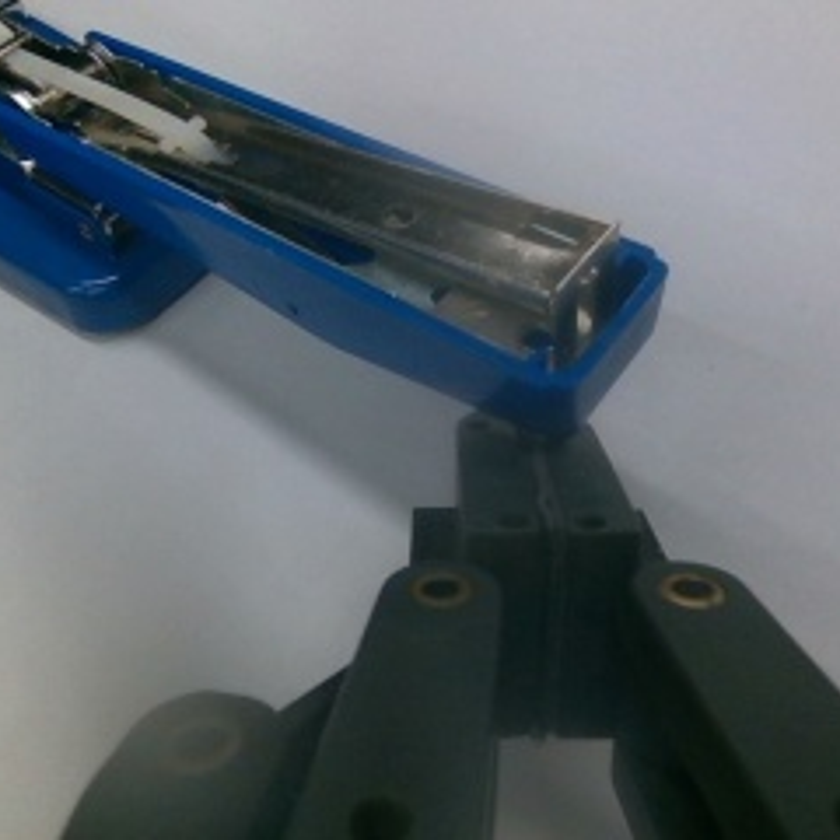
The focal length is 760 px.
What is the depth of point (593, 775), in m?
0.09
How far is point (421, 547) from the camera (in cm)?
8.2
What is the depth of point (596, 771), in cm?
8.7
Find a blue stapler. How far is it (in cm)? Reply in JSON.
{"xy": [148, 180], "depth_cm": 11.1}
